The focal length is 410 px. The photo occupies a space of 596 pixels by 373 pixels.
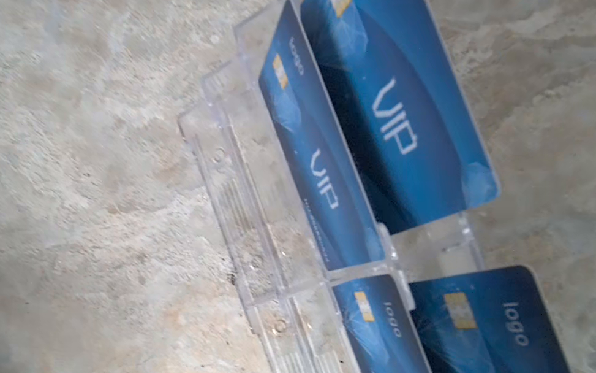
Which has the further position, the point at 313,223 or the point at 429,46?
the point at 313,223

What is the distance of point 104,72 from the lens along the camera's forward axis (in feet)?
0.851

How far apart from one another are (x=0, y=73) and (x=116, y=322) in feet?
0.581

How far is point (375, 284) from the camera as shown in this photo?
142 mm

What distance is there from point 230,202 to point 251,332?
0.072m

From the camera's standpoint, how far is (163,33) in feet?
0.834

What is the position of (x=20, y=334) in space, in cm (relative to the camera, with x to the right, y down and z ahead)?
(-19.1, 9.4, 25.6)

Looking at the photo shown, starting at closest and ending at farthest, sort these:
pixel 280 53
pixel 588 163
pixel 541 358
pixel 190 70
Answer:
pixel 541 358, pixel 280 53, pixel 588 163, pixel 190 70

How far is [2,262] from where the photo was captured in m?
0.262

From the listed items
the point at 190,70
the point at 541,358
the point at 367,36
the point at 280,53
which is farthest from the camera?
the point at 190,70

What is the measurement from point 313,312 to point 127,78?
0.175 m

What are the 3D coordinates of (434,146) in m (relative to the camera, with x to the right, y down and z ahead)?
(0.038, -0.009, 0.125)

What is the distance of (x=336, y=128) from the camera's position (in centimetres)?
13.6

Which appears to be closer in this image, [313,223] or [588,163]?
[313,223]

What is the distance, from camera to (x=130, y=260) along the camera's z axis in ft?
0.809

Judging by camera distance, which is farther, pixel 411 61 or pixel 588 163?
pixel 588 163

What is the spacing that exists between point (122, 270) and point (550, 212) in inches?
9.37

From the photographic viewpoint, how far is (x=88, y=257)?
0.826ft

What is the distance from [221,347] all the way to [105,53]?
0.186m

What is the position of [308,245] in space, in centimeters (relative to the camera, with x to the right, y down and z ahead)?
(0.4, 3.2, 22.9)

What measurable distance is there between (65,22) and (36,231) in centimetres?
12.8

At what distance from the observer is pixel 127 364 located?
0.792 ft

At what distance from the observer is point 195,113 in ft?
0.810
